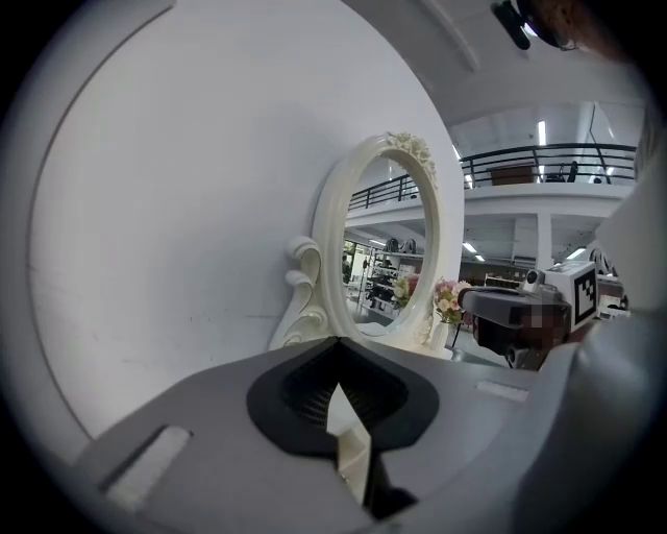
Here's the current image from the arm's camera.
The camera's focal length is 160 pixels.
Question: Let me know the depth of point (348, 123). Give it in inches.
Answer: ~12.6in.

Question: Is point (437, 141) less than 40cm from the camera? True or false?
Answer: False.

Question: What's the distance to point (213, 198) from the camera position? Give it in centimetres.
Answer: ~21.5cm.

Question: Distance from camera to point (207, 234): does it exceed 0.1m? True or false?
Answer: True.

